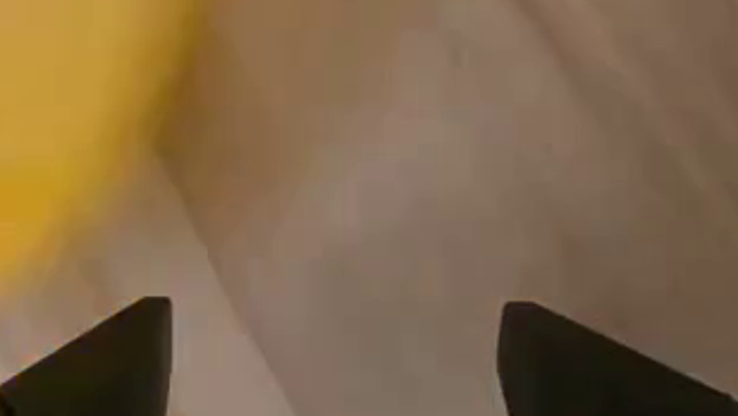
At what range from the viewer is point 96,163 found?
0.455 ft

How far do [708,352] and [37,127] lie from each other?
0.12 metres

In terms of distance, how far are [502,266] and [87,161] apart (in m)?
0.08

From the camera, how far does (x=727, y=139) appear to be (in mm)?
107

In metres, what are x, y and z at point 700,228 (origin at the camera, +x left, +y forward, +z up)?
(-0.044, 0.110, -0.003)

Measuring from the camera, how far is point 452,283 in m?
0.12

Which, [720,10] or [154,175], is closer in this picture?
[720,10]

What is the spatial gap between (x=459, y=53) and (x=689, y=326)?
0.05 metres

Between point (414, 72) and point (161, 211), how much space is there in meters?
0.05

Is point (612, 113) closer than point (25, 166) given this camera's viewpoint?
Yes

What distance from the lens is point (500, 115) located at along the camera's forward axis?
117mm

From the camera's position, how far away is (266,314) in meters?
0.13

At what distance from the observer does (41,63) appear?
0.14 metres

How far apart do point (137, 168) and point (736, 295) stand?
99 millimetres

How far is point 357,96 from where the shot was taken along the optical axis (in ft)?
0.41

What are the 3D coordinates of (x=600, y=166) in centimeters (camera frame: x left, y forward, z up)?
(-3.2, 11.3, 0.6)

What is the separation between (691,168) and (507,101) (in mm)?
26

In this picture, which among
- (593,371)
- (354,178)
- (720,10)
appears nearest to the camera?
(593,371)

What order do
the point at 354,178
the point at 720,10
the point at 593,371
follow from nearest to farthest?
the point at 593,371 → the point at 720,10 → the point at 354,178

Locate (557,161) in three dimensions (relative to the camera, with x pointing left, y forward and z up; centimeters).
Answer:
(-2.7, 11.5, 0.7)

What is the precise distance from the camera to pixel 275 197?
0.430 feet

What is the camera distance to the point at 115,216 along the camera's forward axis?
14.4cm
